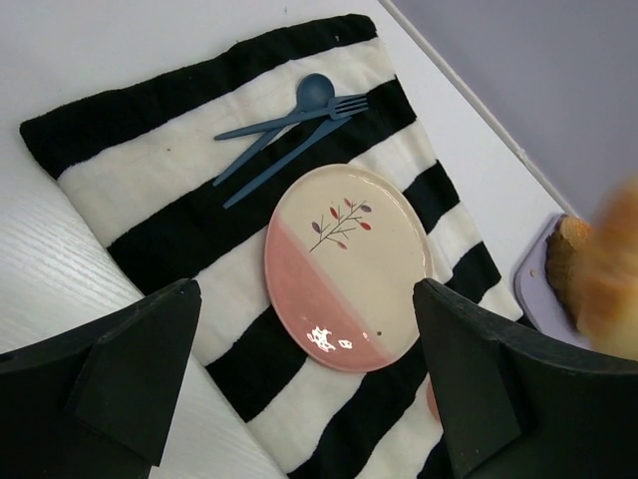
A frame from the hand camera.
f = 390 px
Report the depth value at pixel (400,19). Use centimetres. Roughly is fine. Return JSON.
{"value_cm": 54}
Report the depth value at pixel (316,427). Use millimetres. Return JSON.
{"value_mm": 344}
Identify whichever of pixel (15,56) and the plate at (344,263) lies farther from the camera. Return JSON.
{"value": "plate at (344,263)"}
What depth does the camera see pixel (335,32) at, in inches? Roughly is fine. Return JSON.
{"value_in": 17}
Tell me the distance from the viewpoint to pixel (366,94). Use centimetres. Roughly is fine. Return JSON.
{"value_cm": 45}
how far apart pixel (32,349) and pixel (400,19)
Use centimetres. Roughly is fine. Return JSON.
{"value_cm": 59}
